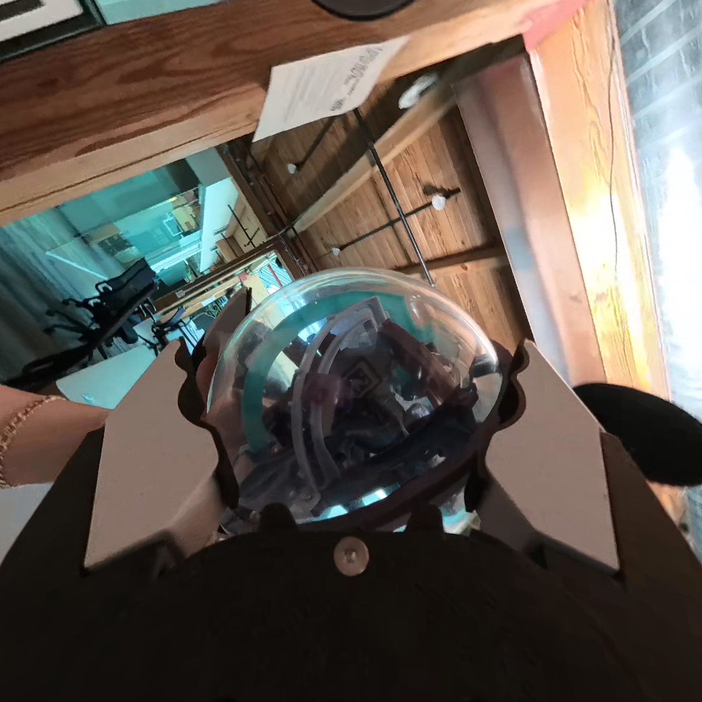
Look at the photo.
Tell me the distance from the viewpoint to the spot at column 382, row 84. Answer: Close to 2.599 meters.
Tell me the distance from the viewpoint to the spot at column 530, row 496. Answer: Close to 0.062 meters.
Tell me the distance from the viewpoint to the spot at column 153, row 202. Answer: Close to 4.667 meters.
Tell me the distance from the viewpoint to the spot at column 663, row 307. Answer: Close to 1.342 meters.
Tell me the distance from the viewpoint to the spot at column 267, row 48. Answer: Close to 0.677 meters.
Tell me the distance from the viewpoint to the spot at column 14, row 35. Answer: Close to 0.439 meters.
